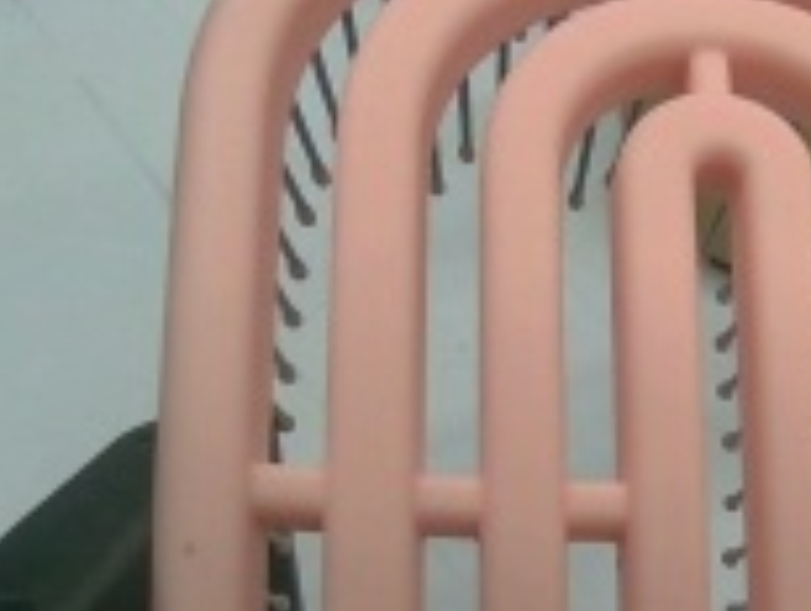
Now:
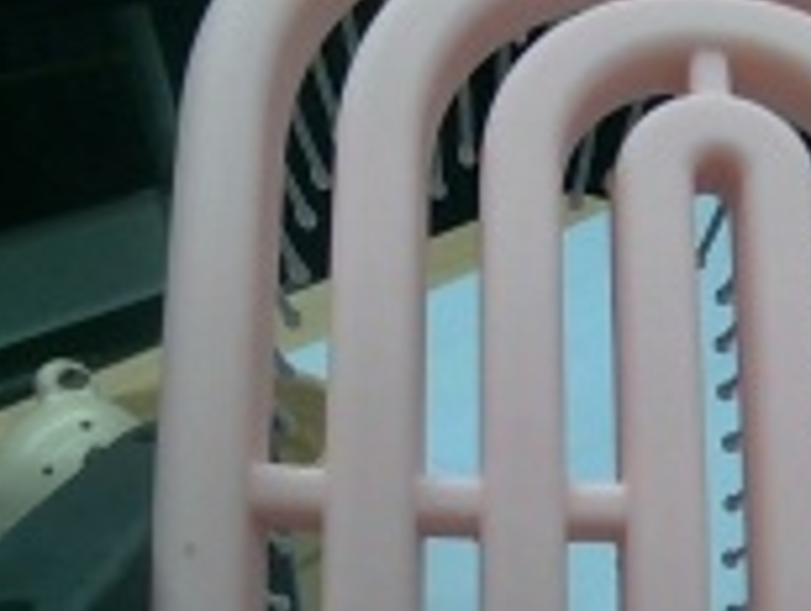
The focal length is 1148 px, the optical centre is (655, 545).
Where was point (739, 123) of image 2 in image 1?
moved
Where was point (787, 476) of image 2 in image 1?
moved
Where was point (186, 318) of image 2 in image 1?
moved
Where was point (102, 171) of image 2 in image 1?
out of view
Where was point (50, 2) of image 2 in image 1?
out of view
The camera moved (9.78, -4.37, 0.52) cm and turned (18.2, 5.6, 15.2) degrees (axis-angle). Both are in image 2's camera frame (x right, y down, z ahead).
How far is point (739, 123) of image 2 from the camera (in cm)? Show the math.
Match in image 1: it moved, so can't triangulate
Estimated depth ≈ 8.0 cm
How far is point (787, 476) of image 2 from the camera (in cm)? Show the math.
Match in image 1: it moved, so can't triangulate
Estimated depth ≈ 7.5 cm
